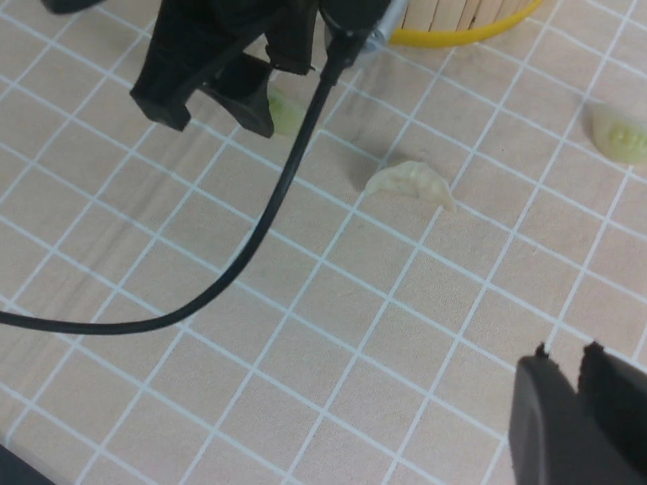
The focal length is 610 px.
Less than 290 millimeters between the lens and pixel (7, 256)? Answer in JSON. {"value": false}
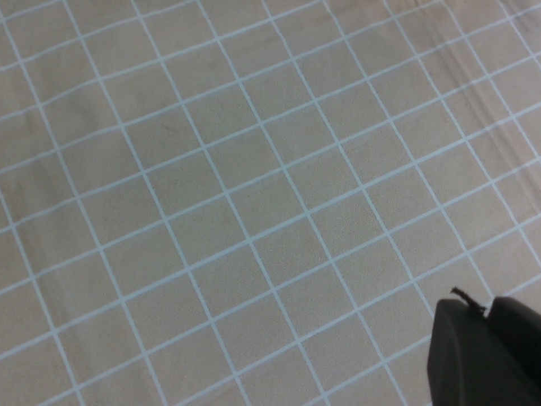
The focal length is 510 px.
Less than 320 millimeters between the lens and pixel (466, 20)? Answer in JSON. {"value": false}
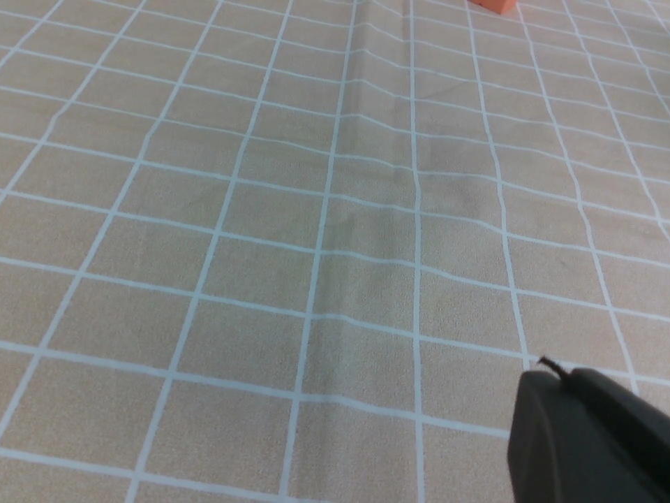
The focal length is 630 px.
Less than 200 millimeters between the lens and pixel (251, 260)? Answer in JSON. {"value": false}
